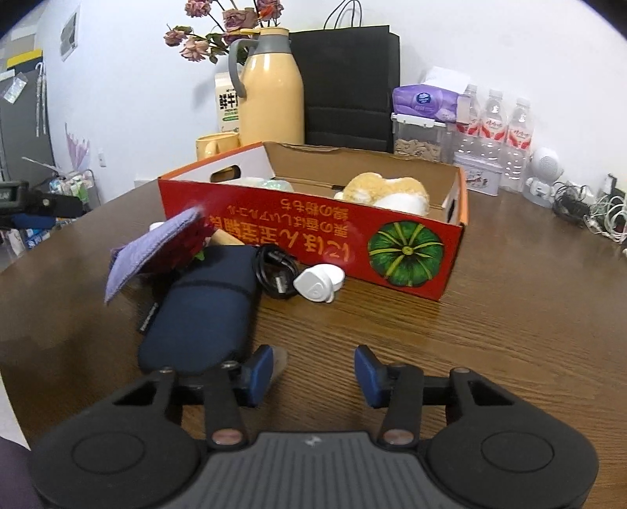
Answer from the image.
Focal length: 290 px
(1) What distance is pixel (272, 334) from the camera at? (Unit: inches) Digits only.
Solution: 8.0
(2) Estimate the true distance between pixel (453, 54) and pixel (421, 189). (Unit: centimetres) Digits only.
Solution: 47.5
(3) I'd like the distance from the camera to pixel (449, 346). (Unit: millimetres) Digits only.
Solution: 191
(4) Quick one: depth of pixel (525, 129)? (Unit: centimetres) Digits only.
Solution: 43.6
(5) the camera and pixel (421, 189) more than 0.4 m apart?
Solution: no
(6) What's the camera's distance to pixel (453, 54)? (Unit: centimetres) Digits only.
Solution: 44.7
